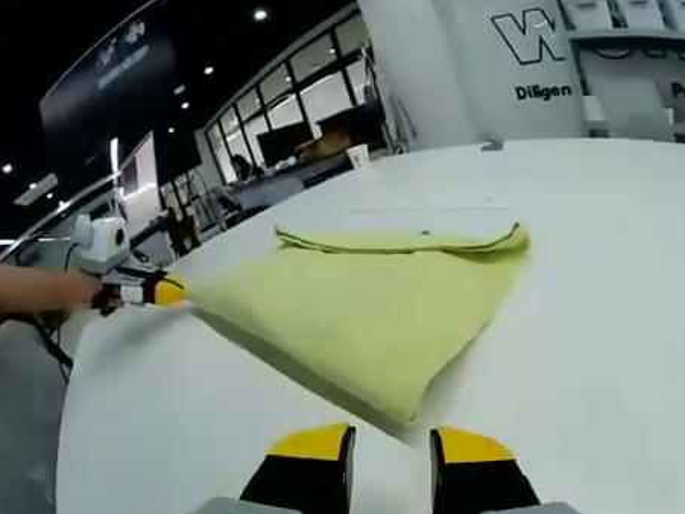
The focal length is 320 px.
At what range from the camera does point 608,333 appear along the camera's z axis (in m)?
0.133

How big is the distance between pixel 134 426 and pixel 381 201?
50.3 cm

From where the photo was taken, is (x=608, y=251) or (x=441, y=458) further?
(x=608, y=251)

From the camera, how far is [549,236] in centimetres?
25.9

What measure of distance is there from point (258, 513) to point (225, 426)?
0.145 metres

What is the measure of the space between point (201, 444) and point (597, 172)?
0.606 meters

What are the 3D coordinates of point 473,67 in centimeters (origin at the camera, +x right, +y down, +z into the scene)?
(102.3, -161.0, 218.0)

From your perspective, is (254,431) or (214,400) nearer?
(254,431)

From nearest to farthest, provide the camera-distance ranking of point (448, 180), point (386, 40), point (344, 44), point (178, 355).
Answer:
point (178, 355) < point (448, 180) < point (386, 40) < point (344, 44)

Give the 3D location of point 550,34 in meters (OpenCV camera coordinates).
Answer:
(1.457, -1.730, 1.583)

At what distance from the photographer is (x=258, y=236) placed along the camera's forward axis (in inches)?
25.43

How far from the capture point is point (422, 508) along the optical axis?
0.096m

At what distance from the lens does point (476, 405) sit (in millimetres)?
135

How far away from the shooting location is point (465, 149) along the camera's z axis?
2.875ft

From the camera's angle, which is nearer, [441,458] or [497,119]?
[441,458]

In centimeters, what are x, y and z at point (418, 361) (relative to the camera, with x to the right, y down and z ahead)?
(4.3, 5.9, 17.3)

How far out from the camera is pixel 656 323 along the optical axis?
118mm

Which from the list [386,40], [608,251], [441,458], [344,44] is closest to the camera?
[441,458]

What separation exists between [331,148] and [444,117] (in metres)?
0.951

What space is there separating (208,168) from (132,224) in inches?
214.34

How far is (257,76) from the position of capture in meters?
4.705

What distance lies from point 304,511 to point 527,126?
2774mm

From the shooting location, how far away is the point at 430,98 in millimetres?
2351
